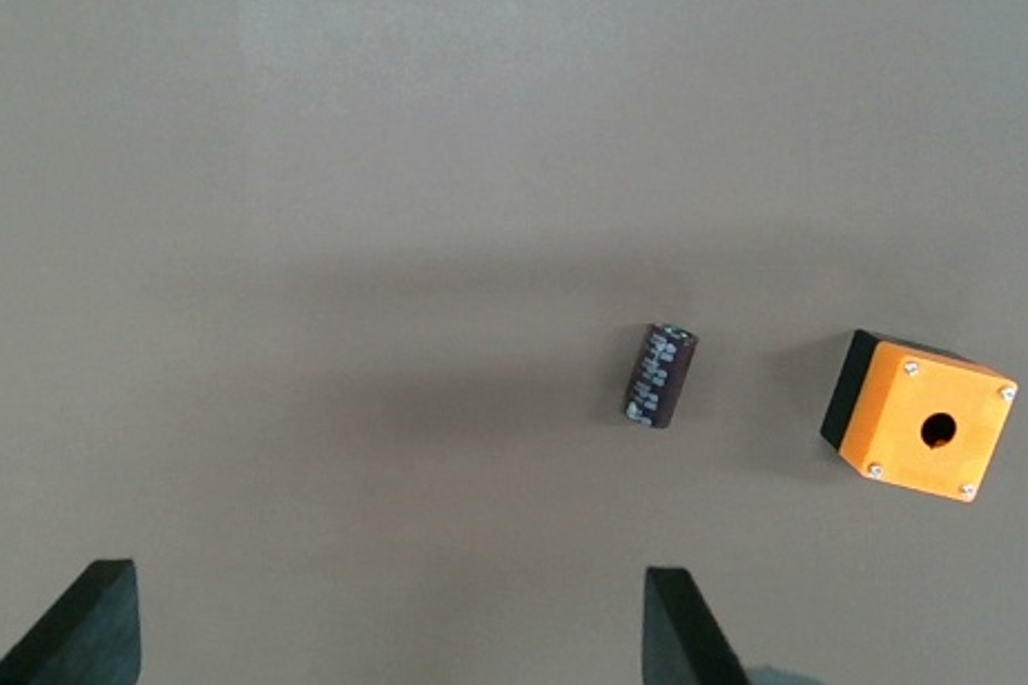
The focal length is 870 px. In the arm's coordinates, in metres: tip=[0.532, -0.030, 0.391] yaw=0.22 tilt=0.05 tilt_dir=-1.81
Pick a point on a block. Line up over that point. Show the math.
Block: pixel (919, 413)
Going straight down, the gripper lands at: (447, 266)
Gap right in the picture ≈ 0.277 m
Gap up in the picture ≈ -0.084 m
Picture right, in the arm's axes = (cos(yaw), sin(yaw)) = (cos(0.22), sin(0.22)) = (0.976, 0.218)
Picture up, in the arm's axes = (-sin(yaw), cos(yaw)) = (-0.218, 0.976)
Move = gap right * picture right + gap up * picture up = 0.277 * (0.976, 0.218) + (-0.084) * (-0.218, 0.976) = (0.289, -0.022) m
Target = tip + move = (0.532, -0.030) + (0.289, -0.022) = (0.821, -0.052) m
Distance to move = sqrt(0.289^2 + (-0.022)^2) = 0.290 m
Lined up already (within 0.02 m)? 0.290 >= 0.02, so no
